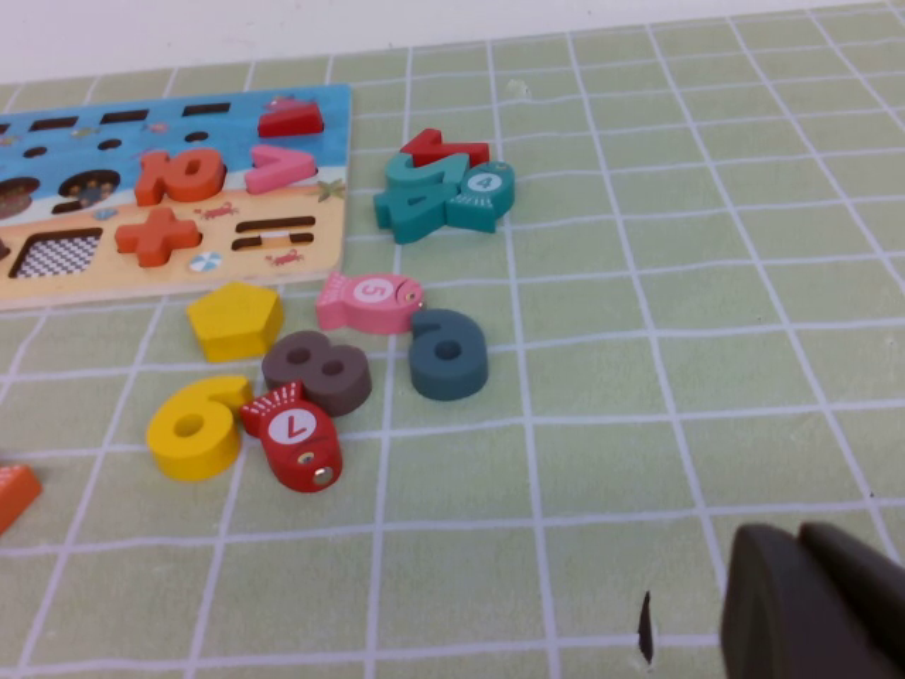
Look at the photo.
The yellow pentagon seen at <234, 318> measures 0.034 meters across.
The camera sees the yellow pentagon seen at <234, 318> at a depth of 0.316 meters.
